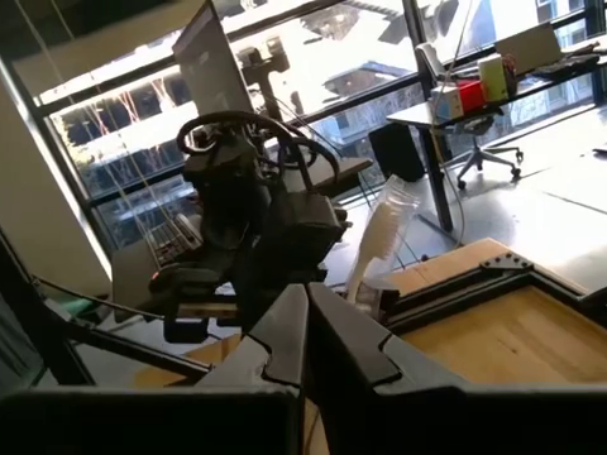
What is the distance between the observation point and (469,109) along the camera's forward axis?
7.421 feet

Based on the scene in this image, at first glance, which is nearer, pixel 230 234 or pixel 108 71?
pixel 230 234

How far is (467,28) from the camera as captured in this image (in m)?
3.595

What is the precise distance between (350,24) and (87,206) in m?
2.751

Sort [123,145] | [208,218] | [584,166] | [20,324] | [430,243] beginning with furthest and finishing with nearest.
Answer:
[123,145], [584,166], [430,243], [20,324], [208,218]

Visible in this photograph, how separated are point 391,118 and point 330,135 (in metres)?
0.892

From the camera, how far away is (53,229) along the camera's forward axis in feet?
10.538

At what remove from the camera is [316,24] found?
3461mm

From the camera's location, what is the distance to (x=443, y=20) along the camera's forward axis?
3.558 m

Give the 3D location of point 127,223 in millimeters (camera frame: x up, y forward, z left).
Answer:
(39, 3545, 1576)

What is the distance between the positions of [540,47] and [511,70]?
450 millimetres

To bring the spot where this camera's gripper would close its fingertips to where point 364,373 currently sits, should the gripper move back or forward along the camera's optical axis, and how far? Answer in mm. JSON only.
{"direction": "back", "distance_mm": 47}

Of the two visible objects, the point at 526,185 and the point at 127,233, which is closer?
the point at 526,185

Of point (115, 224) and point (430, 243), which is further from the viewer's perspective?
point (115, 224)

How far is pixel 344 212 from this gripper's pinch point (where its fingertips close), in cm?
22.7

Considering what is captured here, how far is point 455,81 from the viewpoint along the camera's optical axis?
236.8 centimetres

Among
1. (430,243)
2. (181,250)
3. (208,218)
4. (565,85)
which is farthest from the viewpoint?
(565,85)

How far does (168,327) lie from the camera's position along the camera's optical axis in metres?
0.286

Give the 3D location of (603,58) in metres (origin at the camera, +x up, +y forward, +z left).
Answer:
(0.884, 2.254, -1.564)

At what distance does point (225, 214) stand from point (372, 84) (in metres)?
3.611

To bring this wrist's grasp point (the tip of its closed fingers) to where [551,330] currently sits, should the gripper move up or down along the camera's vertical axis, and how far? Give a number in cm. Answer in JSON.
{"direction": "down", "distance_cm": 12.4}

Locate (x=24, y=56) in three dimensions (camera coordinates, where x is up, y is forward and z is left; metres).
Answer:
(1.302, 2.932, 2.118)

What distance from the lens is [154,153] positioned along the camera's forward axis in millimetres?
3396

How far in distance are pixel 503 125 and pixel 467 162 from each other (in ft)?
2.109

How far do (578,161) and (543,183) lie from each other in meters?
0.420

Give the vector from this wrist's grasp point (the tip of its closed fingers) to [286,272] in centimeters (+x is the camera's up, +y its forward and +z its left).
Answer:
(-1.7, 21.2, 1.6)

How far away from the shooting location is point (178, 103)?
10.829ft
